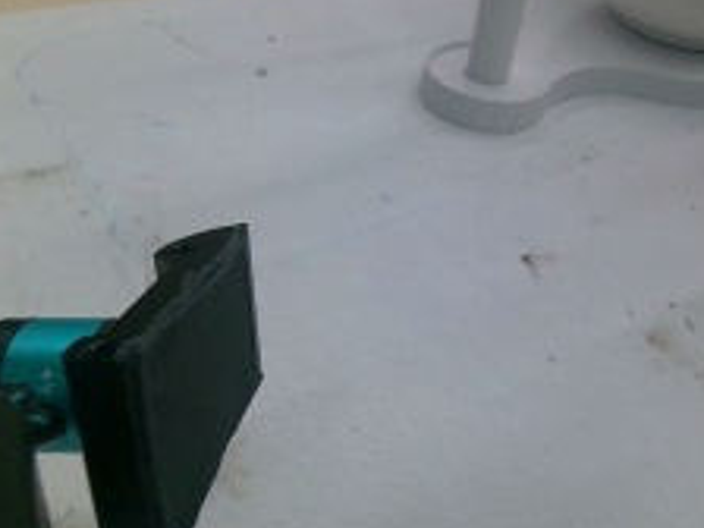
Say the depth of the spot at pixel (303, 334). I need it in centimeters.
20.9 cm
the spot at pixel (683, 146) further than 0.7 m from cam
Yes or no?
No
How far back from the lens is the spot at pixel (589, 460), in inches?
7.2 in
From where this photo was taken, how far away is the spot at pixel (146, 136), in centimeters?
27.8 cm
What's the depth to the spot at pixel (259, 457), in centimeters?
17.9 cm
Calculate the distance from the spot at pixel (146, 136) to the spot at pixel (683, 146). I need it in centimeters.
23.5 cm
